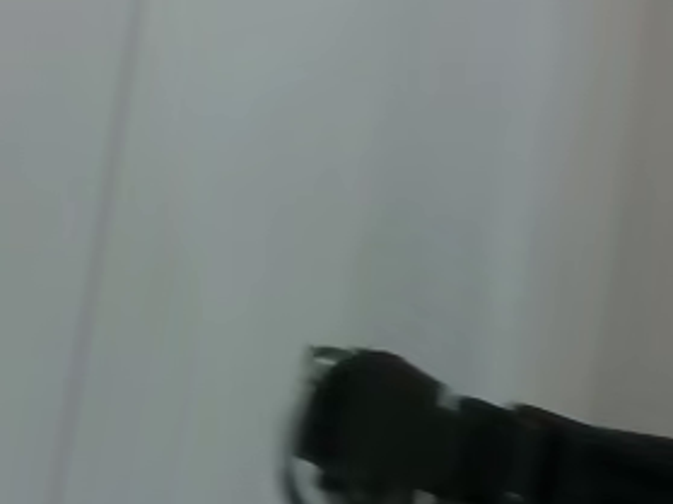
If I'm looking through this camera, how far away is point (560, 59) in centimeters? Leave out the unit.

126.2

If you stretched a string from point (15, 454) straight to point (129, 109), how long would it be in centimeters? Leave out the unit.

17.2

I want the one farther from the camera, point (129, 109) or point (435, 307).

point (435, 307)

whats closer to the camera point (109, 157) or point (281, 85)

point (109, 157)

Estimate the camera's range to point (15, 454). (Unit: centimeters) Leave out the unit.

64.0

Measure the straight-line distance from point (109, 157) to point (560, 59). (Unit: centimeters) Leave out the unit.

66.0

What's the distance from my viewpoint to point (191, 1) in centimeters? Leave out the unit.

73.3

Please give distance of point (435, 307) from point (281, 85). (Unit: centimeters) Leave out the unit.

28.9

